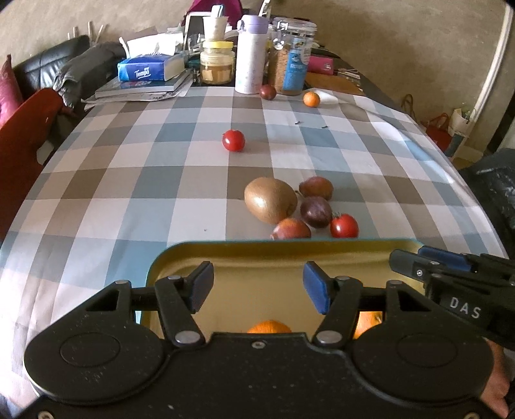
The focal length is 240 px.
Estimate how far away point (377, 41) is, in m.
1.290
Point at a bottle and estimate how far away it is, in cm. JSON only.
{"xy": [253, 28], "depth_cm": 40.5}
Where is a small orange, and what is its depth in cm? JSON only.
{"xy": [312, 99], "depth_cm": 49.7}
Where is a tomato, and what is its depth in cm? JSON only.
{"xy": [233, 140], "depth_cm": 34.8}
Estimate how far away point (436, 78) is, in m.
1.442
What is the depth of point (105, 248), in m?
0.234
